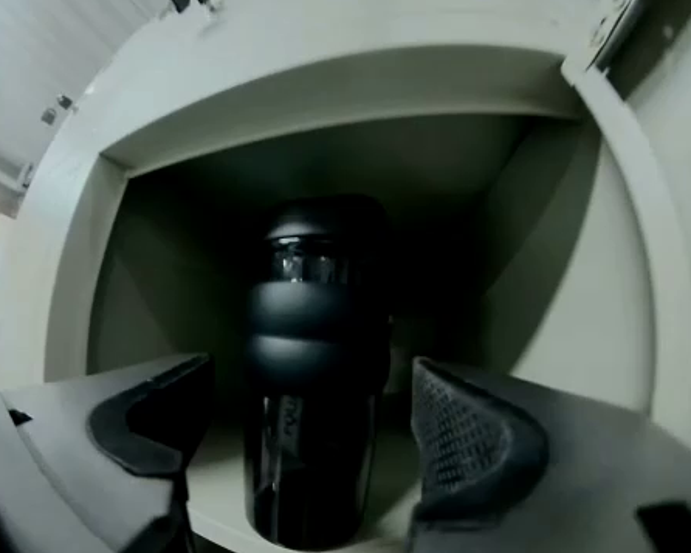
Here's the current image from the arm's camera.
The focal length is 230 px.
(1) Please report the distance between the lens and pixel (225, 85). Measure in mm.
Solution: I'd say 71 millimeters.
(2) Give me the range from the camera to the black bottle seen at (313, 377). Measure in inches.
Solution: Around 4.1 inches.
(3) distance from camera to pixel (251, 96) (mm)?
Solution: 74 millimeters, roughly.
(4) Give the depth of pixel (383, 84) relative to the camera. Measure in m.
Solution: That's 0.070 meters.
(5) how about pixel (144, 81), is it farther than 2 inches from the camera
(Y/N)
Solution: Y.
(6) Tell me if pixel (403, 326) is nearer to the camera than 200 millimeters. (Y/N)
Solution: N.
